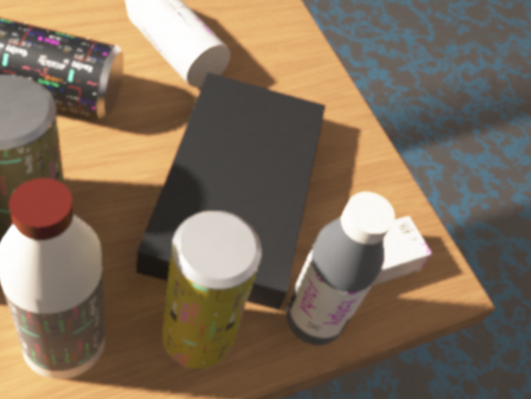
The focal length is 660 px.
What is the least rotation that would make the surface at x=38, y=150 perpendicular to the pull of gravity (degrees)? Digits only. 90
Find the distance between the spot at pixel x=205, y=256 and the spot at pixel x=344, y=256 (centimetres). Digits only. 9.1
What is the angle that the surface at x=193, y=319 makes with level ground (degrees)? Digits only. 90
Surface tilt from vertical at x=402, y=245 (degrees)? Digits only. 90
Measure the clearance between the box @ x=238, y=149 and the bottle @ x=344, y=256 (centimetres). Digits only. 0.5
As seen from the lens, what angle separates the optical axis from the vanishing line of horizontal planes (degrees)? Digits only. 54
